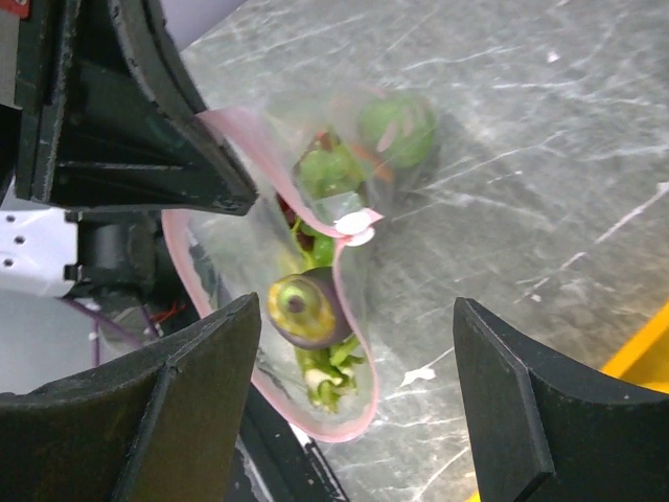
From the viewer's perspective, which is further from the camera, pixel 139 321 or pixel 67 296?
pixel 139 321

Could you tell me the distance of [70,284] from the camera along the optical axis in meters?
0.381

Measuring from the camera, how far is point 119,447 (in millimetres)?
71

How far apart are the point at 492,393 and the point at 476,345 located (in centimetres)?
1.6

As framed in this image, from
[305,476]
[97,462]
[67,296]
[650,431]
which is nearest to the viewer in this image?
[650,431]

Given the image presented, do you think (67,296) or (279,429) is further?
(279,429)

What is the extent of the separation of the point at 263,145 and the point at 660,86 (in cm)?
44.2

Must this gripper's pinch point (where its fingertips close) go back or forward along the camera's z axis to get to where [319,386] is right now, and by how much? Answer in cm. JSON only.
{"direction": "forward", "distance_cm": 13.9}

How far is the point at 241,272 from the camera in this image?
510 millimetres

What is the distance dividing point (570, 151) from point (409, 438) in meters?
0.323

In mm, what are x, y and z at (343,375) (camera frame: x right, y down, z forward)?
(6, 80, 290)

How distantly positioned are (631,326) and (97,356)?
554 mm

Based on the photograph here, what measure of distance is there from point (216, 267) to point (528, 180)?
0.347 metres

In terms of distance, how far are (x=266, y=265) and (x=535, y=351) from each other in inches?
16.87

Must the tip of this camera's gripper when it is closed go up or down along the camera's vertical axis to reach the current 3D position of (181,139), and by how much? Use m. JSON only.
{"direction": "up", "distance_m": 0.060}

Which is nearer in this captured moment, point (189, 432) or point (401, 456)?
point (189, 432)

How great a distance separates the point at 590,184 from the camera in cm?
42.2

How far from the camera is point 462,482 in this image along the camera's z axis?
0.398 metres

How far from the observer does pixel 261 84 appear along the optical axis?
0.560 meters

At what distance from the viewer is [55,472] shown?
0.060 metres

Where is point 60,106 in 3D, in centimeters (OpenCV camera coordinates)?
(-8.3, -4.4, 14.4)

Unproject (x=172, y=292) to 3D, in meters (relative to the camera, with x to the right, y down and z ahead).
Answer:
(-0.170, 0.044, 0.497)

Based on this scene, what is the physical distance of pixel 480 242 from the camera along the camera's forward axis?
1.449 ft

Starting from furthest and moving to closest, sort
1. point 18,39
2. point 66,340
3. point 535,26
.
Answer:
point 66,340 → point 535,26 → point 18,39

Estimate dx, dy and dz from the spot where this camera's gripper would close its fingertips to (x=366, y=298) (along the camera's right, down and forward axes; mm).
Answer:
(25, 30, 313)

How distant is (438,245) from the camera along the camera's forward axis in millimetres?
453

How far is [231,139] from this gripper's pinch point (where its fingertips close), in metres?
0.087
